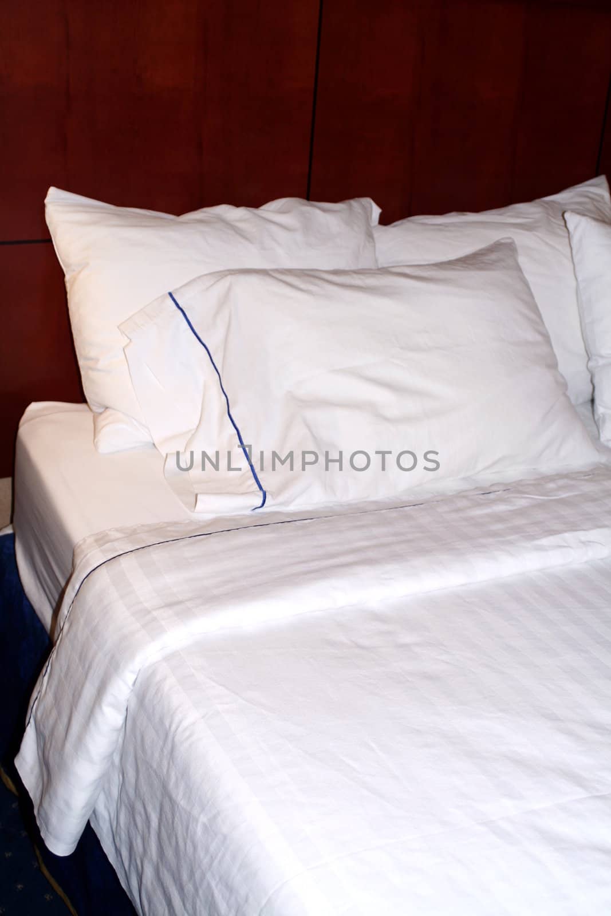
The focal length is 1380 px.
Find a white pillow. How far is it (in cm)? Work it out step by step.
Position in the image: (353, 382)
Endpoints: (137, 389), (562, 378)
Apparent size = sqrt((562 - 137)**2 + (389 - 378)**2) = 425 px
Real size ~ 66.0 cm
Distance = focal length * real size / apparent size = 1380 * 66.0 / 425 = 214.3 cm
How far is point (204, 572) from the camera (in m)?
1.863
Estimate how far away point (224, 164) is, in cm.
245.5
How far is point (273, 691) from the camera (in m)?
1.705
